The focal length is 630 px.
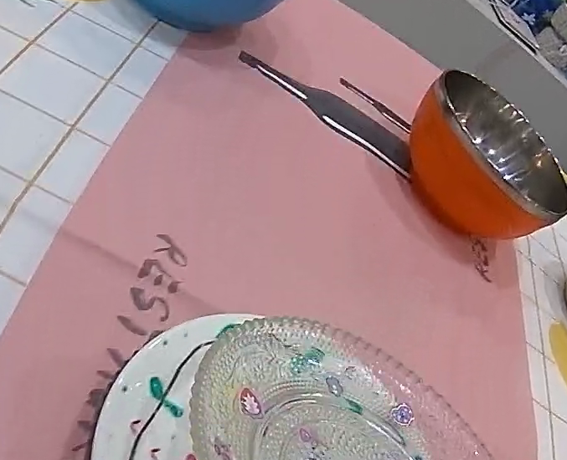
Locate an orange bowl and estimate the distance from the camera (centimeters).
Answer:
(485,171), 35.0 centimeters

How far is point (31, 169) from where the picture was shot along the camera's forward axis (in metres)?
0.247

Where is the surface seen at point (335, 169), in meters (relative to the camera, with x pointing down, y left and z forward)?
(-0.037, -0.031, 0.374)

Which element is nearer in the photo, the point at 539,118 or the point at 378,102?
the point at 378,102

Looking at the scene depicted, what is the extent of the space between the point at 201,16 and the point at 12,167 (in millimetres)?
168

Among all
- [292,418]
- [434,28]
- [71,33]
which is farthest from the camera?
[434,28]

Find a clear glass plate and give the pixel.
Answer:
(346, 430)

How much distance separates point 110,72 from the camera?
31.7 cm

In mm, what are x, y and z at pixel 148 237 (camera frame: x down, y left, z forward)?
(3, 56, 260)

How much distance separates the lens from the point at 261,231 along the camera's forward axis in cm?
30.3

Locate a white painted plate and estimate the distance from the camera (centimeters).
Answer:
(142, 414), 19.7 centimeters

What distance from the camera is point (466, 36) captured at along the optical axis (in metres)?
1.473

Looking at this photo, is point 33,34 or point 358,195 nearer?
point 33,34

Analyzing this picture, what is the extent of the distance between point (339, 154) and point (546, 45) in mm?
1435

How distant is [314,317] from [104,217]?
0.345 feet

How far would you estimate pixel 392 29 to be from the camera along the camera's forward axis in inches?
58.79

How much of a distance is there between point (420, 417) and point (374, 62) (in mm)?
373

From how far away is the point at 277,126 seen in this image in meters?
0.368

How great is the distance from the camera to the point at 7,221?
225 mm

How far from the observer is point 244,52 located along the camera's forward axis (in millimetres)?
403
